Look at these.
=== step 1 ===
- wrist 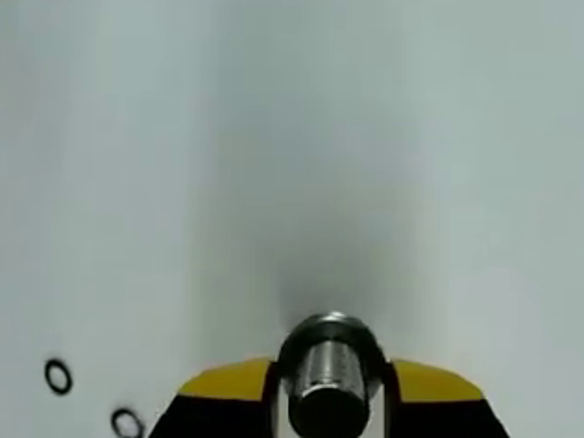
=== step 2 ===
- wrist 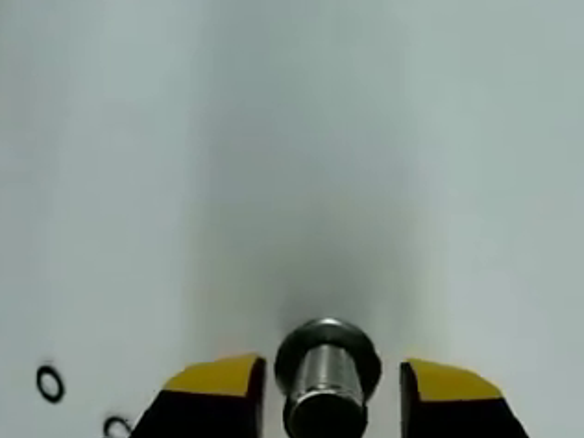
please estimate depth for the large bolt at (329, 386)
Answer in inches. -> 3.3 inches
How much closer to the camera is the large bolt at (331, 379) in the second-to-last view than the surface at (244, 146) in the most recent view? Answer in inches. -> 2.5 inches
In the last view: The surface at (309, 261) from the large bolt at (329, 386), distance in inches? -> 2.6 inches
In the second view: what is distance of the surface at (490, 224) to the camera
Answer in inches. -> 5.5 inches
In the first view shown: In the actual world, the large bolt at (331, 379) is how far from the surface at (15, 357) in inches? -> 6.6 inches
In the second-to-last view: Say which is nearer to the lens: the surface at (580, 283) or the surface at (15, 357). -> The surface at (580, 283)
